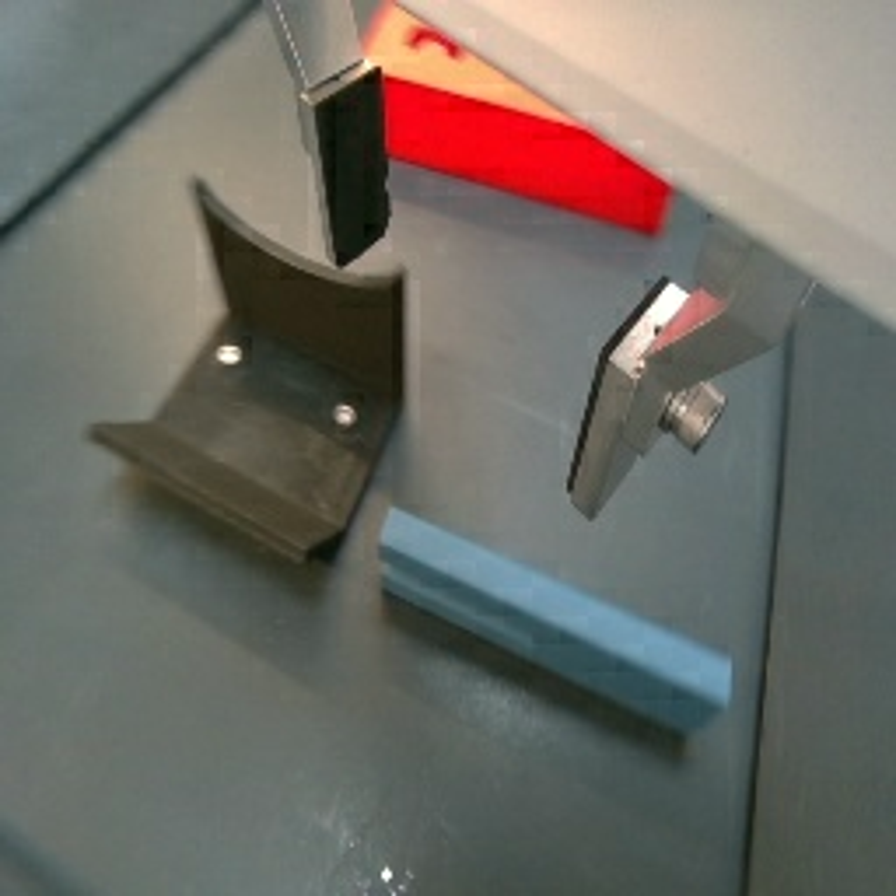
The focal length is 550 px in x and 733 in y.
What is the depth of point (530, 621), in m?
0.231
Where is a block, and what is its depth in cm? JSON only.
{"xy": [663, 677], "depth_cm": 21.8}
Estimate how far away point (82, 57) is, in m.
0.400
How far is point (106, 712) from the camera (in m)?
0.238
